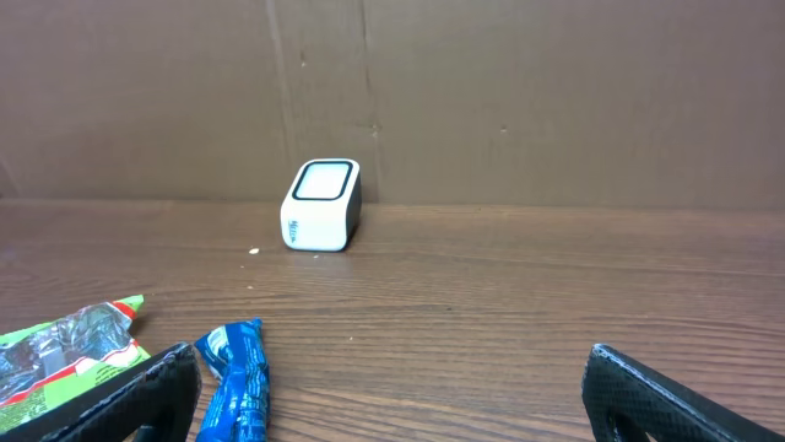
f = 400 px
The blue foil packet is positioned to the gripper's left.
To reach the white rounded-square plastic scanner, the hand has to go left.
